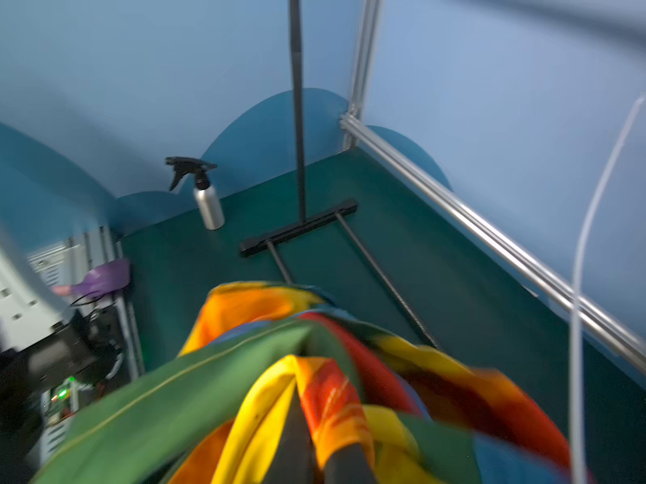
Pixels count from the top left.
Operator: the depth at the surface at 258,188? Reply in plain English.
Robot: Estimated at 75.5 centimetres.
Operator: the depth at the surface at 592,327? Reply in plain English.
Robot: Estimated at 53.2 centimetres.
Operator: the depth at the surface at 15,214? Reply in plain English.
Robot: Estimated at 51.1 centimetres.
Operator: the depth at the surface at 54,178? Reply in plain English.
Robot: Estimated at 50.9 centimetres.
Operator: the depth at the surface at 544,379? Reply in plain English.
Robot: Estimated at 51.3 centimetres.
